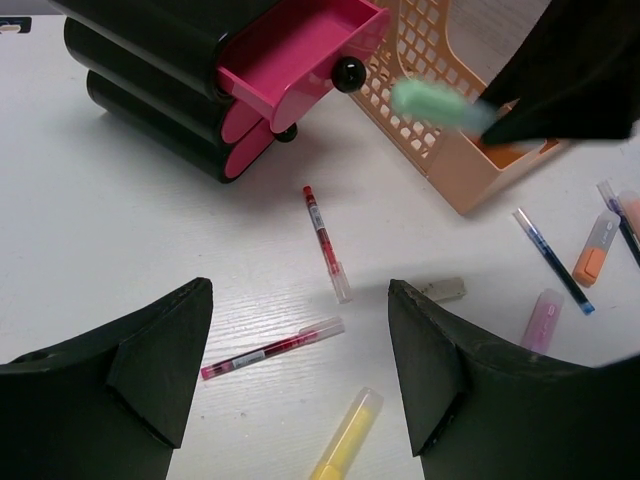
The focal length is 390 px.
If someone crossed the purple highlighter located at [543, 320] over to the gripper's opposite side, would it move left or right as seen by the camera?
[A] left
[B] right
[A] left
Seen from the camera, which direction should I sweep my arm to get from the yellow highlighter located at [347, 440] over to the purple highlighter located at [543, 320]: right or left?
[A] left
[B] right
[B] right
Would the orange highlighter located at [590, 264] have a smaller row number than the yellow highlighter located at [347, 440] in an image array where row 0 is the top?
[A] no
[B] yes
[B] yes
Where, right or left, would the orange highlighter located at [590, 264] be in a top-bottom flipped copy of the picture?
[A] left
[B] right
[B] right
